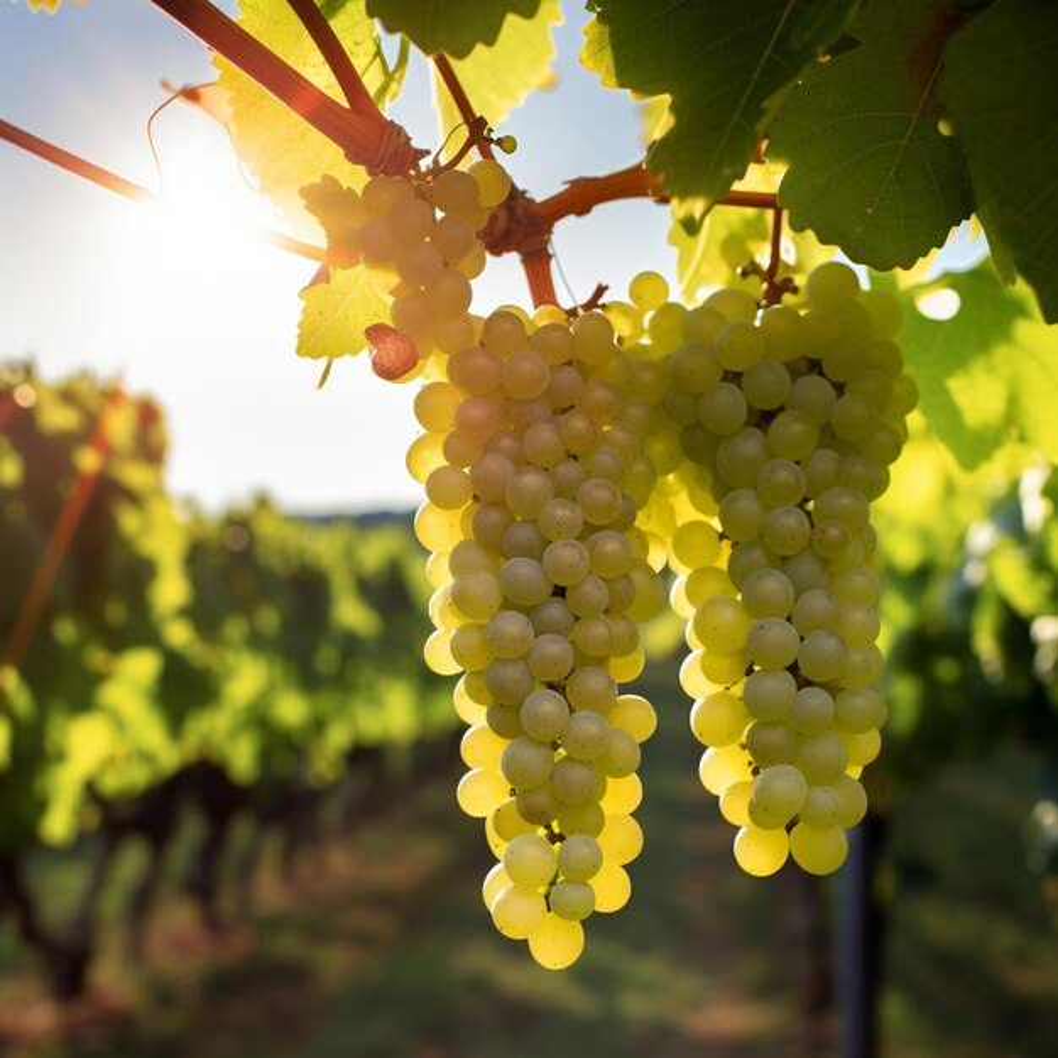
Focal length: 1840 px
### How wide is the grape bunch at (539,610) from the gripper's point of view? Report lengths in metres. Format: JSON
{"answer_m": 0.065}

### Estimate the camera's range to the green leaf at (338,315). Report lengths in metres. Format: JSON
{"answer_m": 0.567}

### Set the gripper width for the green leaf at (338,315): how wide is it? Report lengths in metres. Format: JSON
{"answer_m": 0.031}

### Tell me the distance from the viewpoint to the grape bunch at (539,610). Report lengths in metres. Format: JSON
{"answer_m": 0.520}

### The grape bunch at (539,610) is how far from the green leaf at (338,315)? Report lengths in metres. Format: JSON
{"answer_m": 0.118}

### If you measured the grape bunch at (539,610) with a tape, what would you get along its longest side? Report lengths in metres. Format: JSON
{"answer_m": 0.186}

